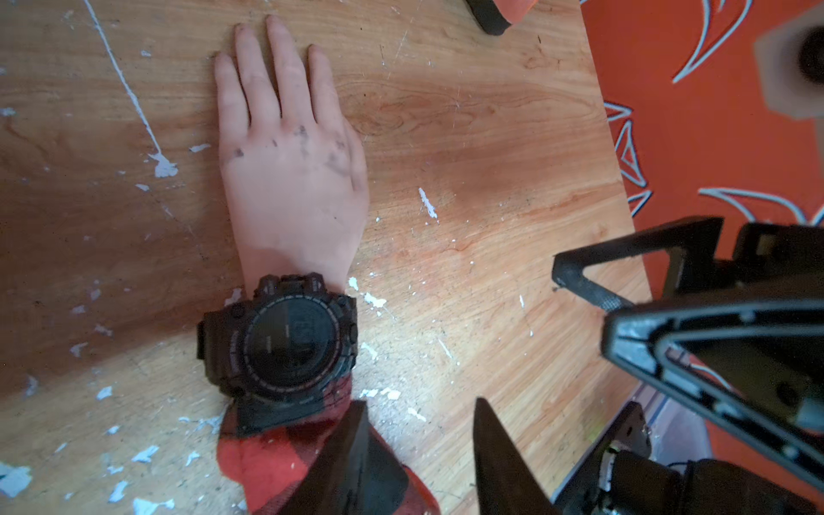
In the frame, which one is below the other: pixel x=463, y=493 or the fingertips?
Pixel x=463, y=493.
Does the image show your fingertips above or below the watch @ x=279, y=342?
Below.
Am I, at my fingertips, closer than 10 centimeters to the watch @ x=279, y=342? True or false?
True.
